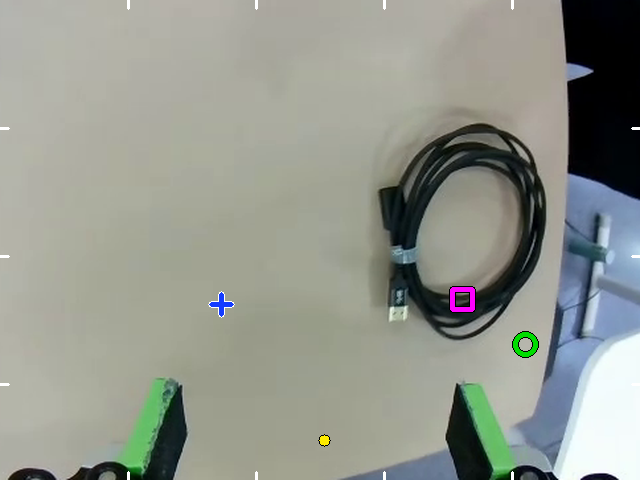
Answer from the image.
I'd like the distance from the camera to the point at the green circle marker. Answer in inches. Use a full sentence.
From where the picture was taken, the point at the green circle marker is about 16.9 inches away.

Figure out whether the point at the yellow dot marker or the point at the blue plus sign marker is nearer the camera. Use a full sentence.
Between the point at the yellow dot marker and the point at the blue plus sign marker, the nearer to the camera turns out to be the point at the blue plus sign marker.

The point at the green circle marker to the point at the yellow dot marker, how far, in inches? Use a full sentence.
The direct distance between the point at the green circle marker and the point at the yellow dot marker works out to 8.5 inches.

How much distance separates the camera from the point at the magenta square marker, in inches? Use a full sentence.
From the viewpoint of this photo, the point at the magenta square marker is 14.8 inches away.

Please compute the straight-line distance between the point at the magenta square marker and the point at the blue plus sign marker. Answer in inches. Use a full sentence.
The 3D distance between the point at the magenta square marker and the point at the blue plus sign marker comes to 7.6 inches.

